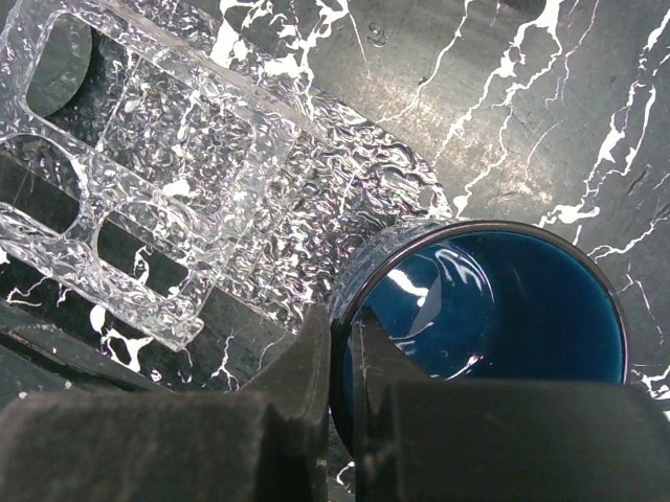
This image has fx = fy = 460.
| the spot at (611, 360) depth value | 5.3 inches |
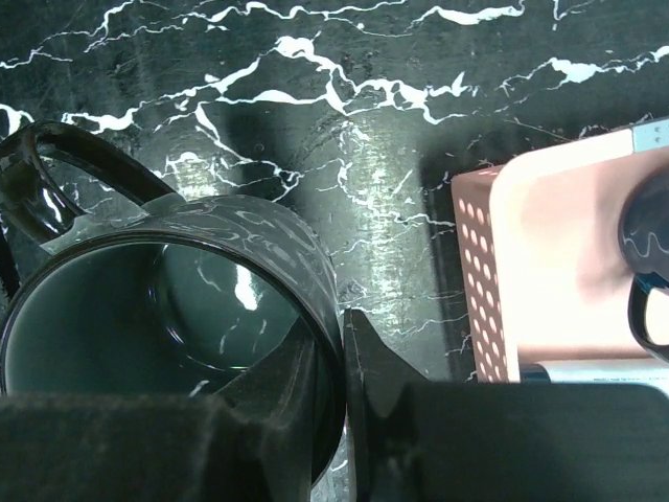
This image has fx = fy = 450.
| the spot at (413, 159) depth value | 10.6 inches |
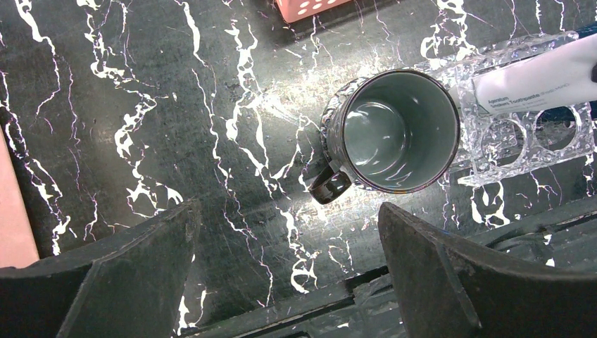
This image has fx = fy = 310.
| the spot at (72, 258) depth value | 3.0 inches |
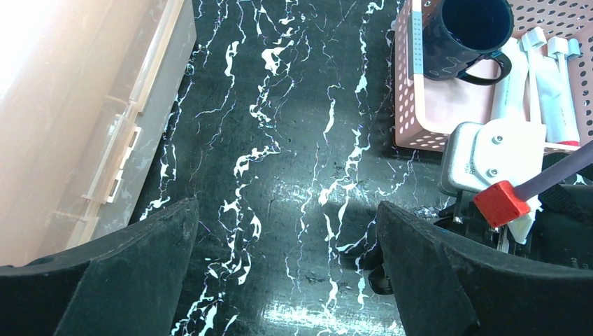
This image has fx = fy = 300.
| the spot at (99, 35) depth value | 8.0 inches |
